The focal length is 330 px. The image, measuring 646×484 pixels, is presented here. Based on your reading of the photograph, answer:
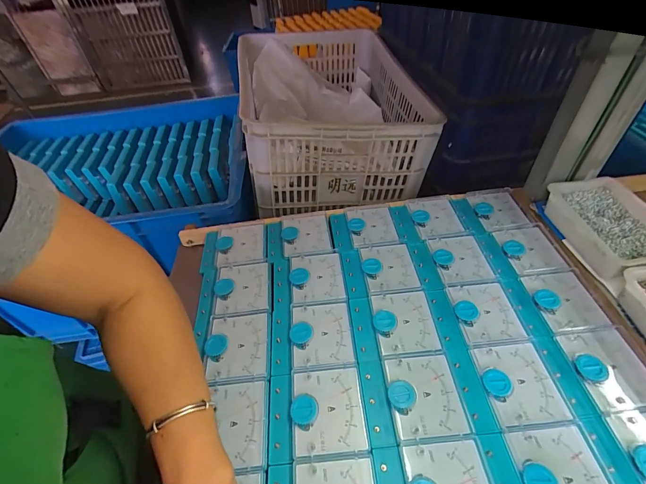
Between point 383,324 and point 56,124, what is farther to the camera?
point 56,124

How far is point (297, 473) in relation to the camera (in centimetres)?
35.1

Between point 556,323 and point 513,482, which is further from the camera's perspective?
point 556,323

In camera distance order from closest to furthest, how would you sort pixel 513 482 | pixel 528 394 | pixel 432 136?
pixel 513 482 < pixel 528 394 < pixel 432 136

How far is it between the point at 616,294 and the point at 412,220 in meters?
0.301

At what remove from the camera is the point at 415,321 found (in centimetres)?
46.2

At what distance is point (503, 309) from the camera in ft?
1.526

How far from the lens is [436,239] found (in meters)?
0.563

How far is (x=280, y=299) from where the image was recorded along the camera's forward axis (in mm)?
511

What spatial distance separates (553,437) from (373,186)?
54.9cm

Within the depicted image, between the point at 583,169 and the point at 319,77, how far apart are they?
80.3cm

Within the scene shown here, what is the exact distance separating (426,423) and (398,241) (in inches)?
10.96

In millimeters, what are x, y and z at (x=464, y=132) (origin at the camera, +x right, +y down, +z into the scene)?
(285, -220, 673)

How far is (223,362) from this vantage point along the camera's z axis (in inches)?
17.41

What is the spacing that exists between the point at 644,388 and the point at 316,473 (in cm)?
38.6

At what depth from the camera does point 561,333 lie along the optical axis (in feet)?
1.428

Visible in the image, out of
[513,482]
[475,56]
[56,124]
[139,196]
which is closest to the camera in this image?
[513,482]

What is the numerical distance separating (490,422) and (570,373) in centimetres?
12.3

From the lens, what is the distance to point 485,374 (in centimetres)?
40.2

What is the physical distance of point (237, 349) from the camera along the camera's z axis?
1.491 feet

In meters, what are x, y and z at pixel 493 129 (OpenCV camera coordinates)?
(0.337, -0.222, 0.663)

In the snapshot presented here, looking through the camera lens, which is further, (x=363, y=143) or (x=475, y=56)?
(x=363, y=143)

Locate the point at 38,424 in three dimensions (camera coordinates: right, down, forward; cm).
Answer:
(-16.3, 10.5, 19.2)
